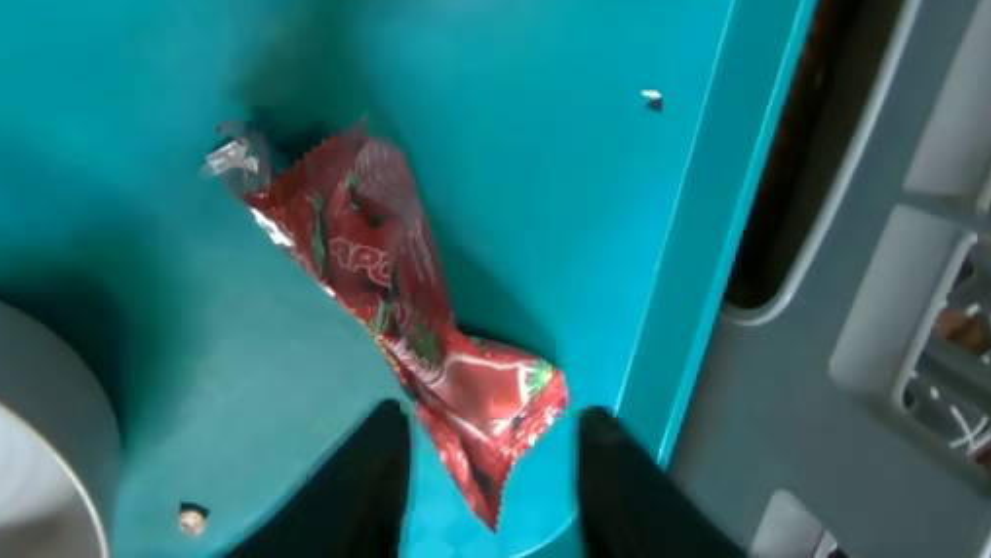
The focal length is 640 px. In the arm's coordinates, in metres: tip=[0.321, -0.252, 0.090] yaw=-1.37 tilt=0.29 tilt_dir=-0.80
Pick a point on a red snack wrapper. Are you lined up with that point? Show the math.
Red snack wrapper: at (396, 295)
Spot straight below the gripper: (424, 262)
Offset right in the image ≈ -0.010 m
Offset up in the image ≈ 0.001 m
Image right, in the arm's axes = (cos(yaw), sin(yaw)) = (cos(-1.37), sin(-1.37)) = (0.199, -0.980)
Image up, in the arm's axes = (-sin(yaw), cos(yaw)) = (0.980, 0.199)
Move = offset right × image right + offset up × image up = -0.010 × (0.199, -0.980) + 0.001 × (0.980, 0.199) = (-0.001, 0.010) m
New position = tip + move = (0.321, -0.252) + (-0.001, 0.010) = (0.320, -0.242) m
Length of the move = √((-0.001)² + 0.010²) = 0.010 m
Lined up (within 0.02 m)? 0.010 < 0.02, so yes
